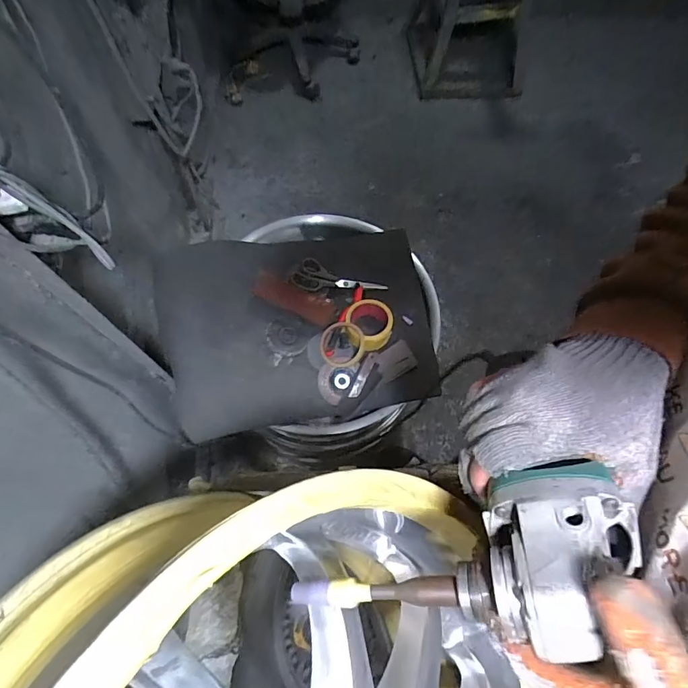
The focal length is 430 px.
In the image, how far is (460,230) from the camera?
1320mm

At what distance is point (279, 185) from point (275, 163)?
0.111 meters

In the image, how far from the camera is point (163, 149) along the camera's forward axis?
104.5 cm

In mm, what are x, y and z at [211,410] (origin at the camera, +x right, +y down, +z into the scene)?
(-237, 119, 770)

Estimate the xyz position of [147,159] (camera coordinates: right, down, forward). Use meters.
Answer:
(-0.456, -0.428, 1.001)

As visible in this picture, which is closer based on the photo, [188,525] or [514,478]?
[514,478]

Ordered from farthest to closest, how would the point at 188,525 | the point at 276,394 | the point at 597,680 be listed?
the point at 276,394 → the point at 188,525 → the point at 597,680

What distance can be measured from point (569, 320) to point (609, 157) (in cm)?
61.7

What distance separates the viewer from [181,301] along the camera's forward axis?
88.9cm

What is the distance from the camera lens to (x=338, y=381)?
0.809 m

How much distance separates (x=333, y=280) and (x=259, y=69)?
963 millimetres

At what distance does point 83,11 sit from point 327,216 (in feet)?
1.644

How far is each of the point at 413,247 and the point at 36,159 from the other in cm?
94.7

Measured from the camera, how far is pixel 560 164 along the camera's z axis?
1.382 meters

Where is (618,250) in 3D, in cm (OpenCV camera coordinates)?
(82.3, -28.0, 129.7)

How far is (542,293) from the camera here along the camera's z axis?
4.183 feet

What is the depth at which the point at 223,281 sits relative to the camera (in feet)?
2.894

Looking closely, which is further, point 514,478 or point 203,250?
point 203,250

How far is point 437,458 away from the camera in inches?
44.90

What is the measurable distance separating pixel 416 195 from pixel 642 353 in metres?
1.183

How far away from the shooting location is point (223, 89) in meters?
1.332

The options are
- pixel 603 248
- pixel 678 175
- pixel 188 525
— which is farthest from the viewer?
pixel 678 175

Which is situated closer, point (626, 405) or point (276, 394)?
point (626, 405)
